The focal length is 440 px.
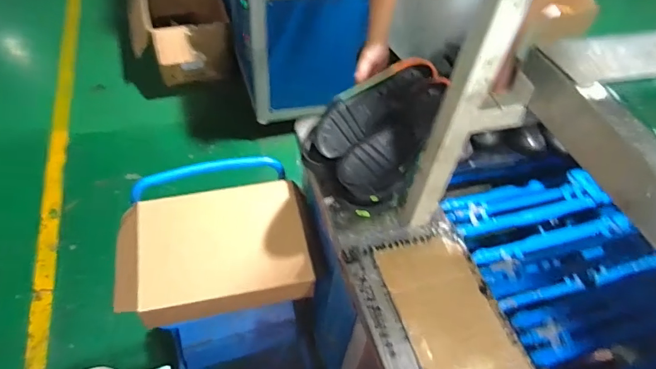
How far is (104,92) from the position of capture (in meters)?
2.09

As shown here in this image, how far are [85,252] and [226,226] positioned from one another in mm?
851

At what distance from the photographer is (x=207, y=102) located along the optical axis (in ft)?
7.15

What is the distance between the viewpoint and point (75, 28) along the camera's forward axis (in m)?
2.40

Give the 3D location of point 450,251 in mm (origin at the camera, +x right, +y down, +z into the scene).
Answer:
(230, 126, 828)

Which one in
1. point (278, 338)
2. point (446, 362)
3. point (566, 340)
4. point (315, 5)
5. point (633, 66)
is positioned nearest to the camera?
point (633, 66)

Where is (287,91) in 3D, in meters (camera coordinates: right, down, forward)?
(-0.171, -0.391, 1.840)

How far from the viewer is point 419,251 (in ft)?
2.71

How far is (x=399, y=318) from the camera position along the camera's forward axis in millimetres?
742

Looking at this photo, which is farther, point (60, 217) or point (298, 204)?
point (60, 217)

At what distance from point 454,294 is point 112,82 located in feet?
6.62

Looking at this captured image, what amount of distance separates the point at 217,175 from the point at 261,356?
574 millimetres

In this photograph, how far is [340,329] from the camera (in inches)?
39.51

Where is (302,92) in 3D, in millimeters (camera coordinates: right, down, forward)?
(-108, -391, 1876)

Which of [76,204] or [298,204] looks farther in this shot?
[76,204]

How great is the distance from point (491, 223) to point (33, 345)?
1390 mm

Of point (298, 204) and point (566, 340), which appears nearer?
point (566, 340)

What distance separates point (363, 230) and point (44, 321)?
1.20 metres

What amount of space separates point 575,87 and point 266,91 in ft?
4.43

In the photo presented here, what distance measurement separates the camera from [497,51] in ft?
1.85

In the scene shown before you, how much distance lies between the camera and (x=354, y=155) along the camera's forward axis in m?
0.83

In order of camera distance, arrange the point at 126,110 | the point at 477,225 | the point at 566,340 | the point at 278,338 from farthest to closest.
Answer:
the point at 126,110
the point at 278,338
the point at 477,225
the point at 566,340

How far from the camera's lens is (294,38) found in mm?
1684
